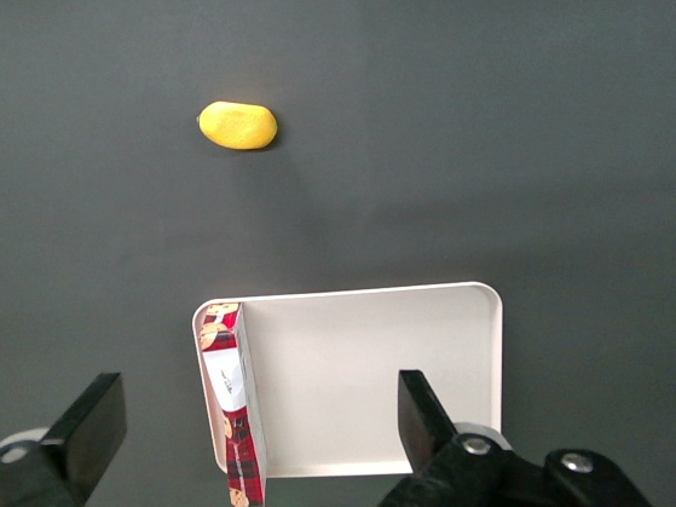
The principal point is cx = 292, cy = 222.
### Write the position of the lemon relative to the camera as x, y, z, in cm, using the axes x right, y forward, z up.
(-5.6, 48.8, 10.0)

